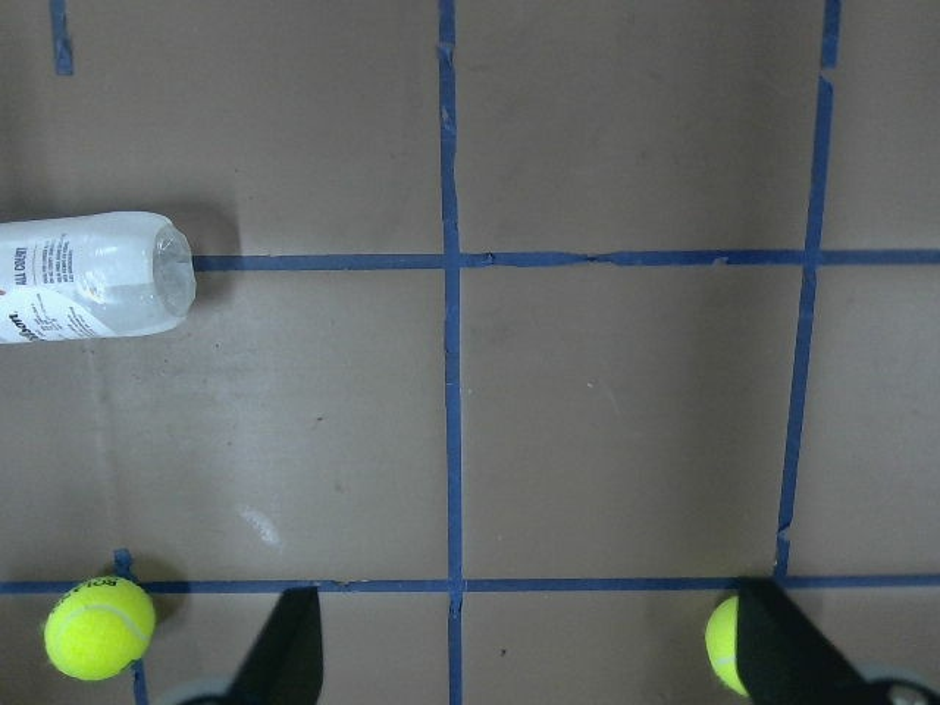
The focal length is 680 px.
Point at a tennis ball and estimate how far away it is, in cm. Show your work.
Location: (99, 627)
Edge pixels: (72, 591), (126, 665)
Size in the image = sqrt((126 - 72)^2 + (665 - 591)^2) = 92 px
Real size ≈ 6.3 cm
Distance = focal length * real size / size in the image = 680 * 6.3 / 92 = 46.6 cm
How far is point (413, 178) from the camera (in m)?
0.441
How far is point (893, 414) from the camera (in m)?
0.472
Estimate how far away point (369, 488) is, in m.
0.487
